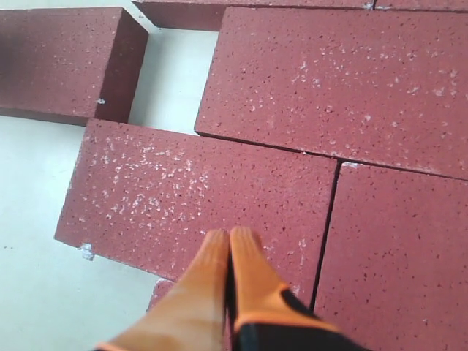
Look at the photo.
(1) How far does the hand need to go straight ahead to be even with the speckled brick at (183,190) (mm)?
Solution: Along the gripper's pointing direction, the speckled brick at (183,190) lies ahead of the fingertips by 175 mm.
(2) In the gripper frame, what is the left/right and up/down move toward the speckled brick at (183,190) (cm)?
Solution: The alignment correction needed for the speckled brick at (183,190) in the gripper's frame is 3.9 cm to the left and 5.9 cm down.
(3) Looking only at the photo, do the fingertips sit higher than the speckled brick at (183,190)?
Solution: No.
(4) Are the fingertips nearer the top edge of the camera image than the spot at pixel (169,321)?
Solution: Yes.
